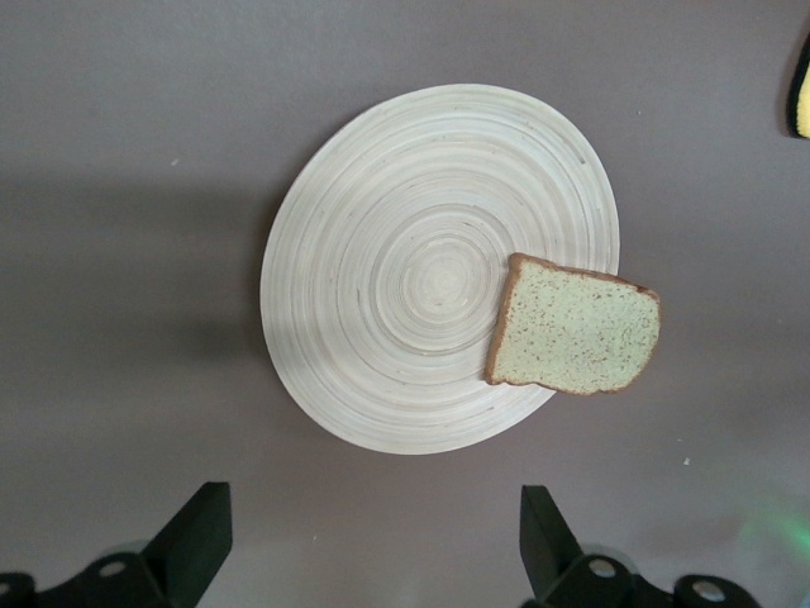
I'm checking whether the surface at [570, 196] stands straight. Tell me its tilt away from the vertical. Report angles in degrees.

65

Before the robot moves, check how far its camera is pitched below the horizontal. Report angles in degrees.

61

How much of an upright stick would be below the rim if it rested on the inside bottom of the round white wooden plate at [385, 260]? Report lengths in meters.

0.030

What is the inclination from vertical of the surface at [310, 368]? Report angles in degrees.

68

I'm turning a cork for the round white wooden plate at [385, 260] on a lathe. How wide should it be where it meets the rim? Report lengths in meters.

0.275

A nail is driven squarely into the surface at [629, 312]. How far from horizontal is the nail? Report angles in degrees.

73

